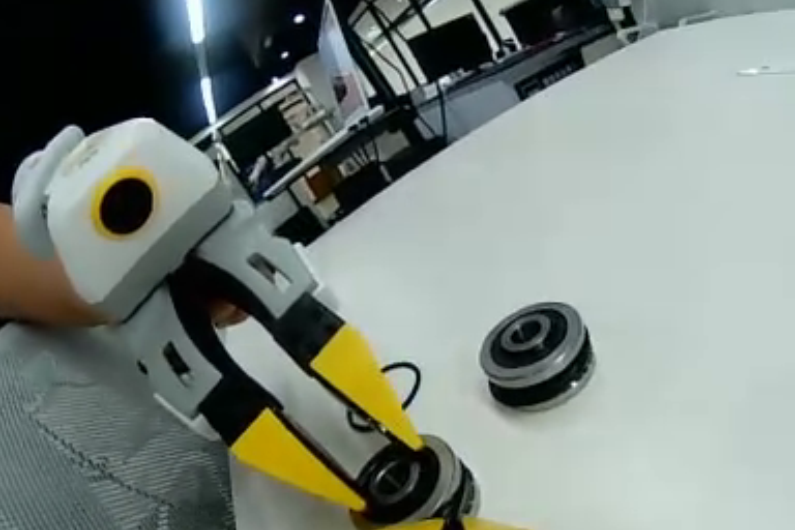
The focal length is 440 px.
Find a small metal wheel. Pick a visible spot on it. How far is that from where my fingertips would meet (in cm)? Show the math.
Where the fingertips would meet: at (453, 513), depth ≈ 12.5 cm
Small metal wheel: at (535, 359), depth ≈ 15.3 cm
Forward = object depth - fingertip depth = 15.3 - 12.5 = 2.8 cm
Right of the fingertips ≈ 3.0 cm
Down from the fingertips ≈ -4.5 cm
Straight-line distance = √(forward² + right² + down²) = √(2.8² + 3.0² + (-4.5)²) = 6.1 cm
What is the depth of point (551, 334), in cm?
15.7
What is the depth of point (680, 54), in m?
0.535
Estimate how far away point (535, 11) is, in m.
2.420
